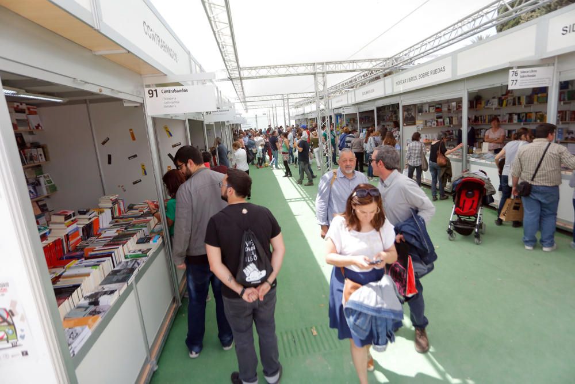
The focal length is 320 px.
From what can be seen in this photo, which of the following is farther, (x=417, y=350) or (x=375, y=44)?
(x=375, y=44)

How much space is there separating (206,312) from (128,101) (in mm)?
2241

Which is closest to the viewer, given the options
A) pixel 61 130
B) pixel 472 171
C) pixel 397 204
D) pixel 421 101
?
pixel 397 204

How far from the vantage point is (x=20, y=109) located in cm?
364

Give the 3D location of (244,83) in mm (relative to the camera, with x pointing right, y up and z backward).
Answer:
(-2246, 5592, -16766)

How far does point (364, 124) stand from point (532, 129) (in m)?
9.30

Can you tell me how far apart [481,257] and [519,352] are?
1.80m

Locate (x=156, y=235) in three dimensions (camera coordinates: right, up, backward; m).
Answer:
(-1.32, -0.44, -3.26)

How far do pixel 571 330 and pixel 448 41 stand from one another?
7.88 meters

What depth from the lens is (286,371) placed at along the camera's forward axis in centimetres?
250

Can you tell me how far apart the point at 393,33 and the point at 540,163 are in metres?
6.29

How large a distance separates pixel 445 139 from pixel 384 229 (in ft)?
26.7

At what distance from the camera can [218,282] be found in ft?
8.77

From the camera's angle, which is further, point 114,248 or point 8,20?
point 114,248

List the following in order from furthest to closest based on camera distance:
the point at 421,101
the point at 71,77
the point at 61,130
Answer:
1. the point at 421,101
2. the point at 61,130
3. the point at 71,77

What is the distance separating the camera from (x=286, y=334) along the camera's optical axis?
9.69 feet

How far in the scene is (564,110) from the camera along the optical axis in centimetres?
596

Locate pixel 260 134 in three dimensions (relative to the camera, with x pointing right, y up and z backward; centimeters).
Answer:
(-180, 379, -2138)

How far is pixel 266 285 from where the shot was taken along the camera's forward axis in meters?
2.08

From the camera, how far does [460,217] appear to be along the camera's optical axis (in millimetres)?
4836

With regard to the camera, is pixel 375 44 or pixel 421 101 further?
pixel 375 44

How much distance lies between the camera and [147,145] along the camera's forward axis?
14.5ft

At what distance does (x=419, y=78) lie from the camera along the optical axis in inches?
303
